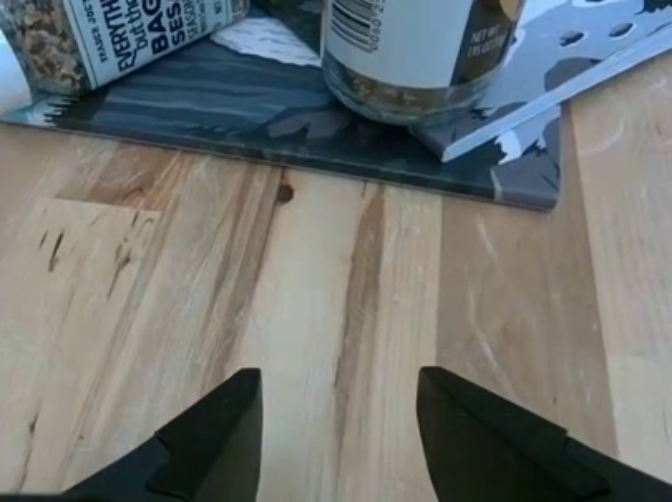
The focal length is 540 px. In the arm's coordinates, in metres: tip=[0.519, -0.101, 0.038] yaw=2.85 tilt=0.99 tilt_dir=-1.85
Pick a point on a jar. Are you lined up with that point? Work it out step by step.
Jar: pixel (412, 57)
Where the gripper would land if lowered straight down: (322, 447)
Offset right in the image ≈ 0.027 m
Offset up in the image ≈ 0.092 m
Image right, in the arm's axes = (cos(yaw), sin(yaw)) = (cos(2.85), sin(2.85)) = (-0.958, 0.287)
Image up, in the arm's axes = (-sin(yaw), cos(yaw)) = (-0.287, -0.958)
Move = offset right * image right + offset up * image up = 0.027 * (-0.958, 0.287) + 0.092 * (-0.287, -0.958) = (-0.052, -0.080) m
Goal = tip + move = (0.519, -0.101) + (-0.052, -0.080) = (0.467, -0.181) m
Distance to move = sqrt((-0.052)^2 + (-0.080)^2) = 0.095 m
Lined up (within 0.02 m)? 0.095 >= 0.02, so no
